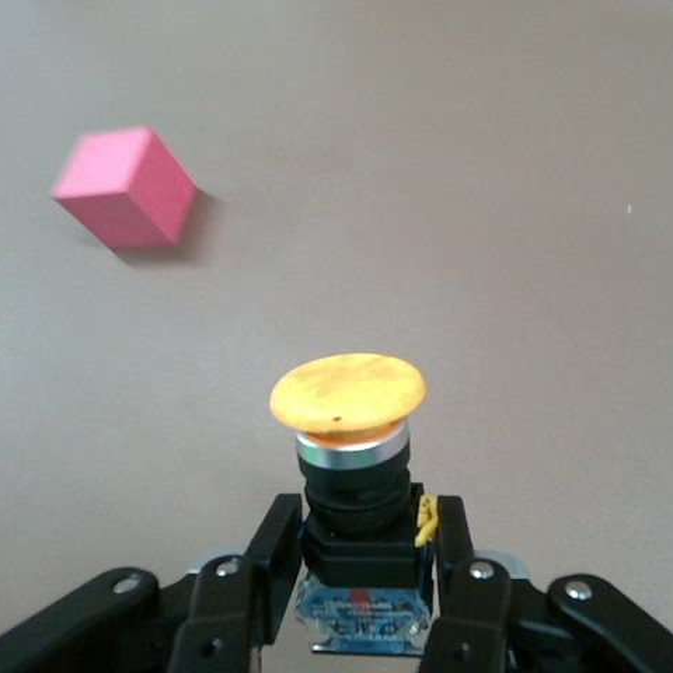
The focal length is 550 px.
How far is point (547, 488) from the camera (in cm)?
26.5
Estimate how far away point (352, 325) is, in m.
0.335
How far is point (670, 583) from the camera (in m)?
0.235
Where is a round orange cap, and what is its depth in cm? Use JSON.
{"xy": [347, 394], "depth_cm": 12.8}
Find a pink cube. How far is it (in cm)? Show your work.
Location: (125, 189)
Endpoints: (79, 143), (181, 234)
Size in the image = sqrt((181 - 79)**2 + (234 - 143)**2) = 137 px
Actual size ~ 9.3 cm
Depth = focal length * actual size / size in the image = 550 * 9.3 / 137 = 37.3 cm
